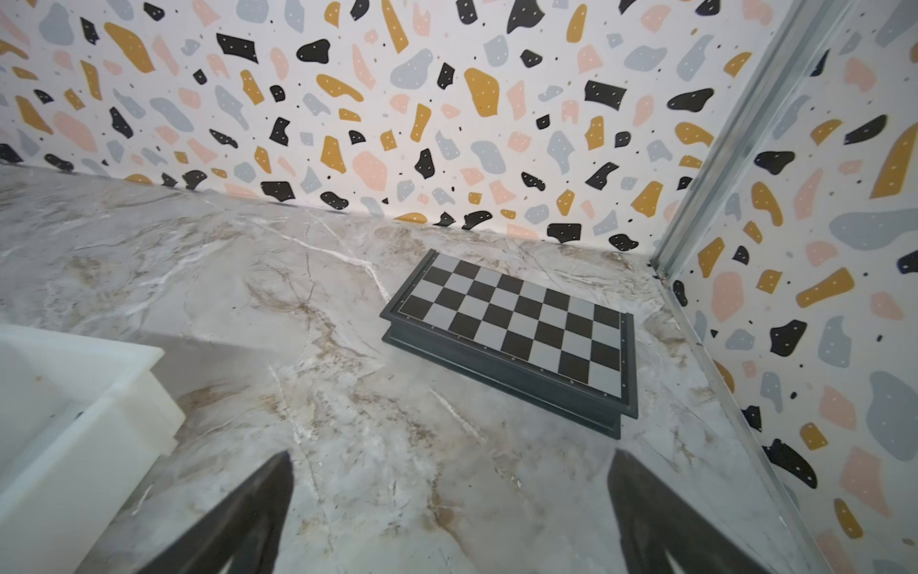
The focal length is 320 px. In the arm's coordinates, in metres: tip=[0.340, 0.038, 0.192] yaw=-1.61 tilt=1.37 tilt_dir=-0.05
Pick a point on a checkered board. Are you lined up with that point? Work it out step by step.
Checkered board: at (556, 337)
Going straight down, the gripper lands: below the picture
Error right in the picture ≈ 0.112 m
Error up in the picture ≈ 0.183 m
Picture right, in the arm's axes = (cos(yaw), sin(yaw)) = (cos(-1.61), sin(-1.61)) = (-0.039, -0.999)
Picture up, in the arm's axes = (-sin(yaw), cos(yaw)) = (0.999, -0.039)
Move = error right × picture right + error up × picture up = 0.112 × (-0.039, -0.999) + 0.183 × (0.999, -0.039) = (0.178, -0.119) m
Goal = tip + move = (0.340, 0.038) + (0.178, -0.119) = (0.518, -0.081) m
Length of the move = √(0.178² + (-0.119)²) = 0.214 m
Lined up (within 0.02 m)? 0.214 ≥ 0.02, so no
